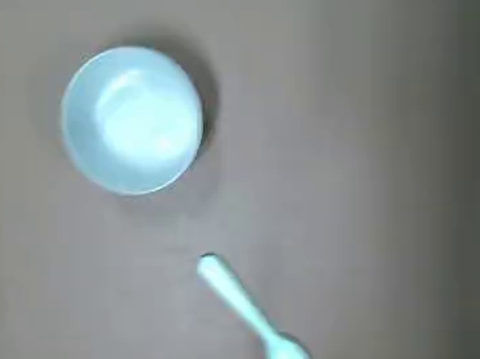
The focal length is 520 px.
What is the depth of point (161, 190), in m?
0.493
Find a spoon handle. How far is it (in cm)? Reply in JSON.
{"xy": [213, 270], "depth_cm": 50.4}
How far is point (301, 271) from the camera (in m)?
0.494
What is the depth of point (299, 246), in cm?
48.7
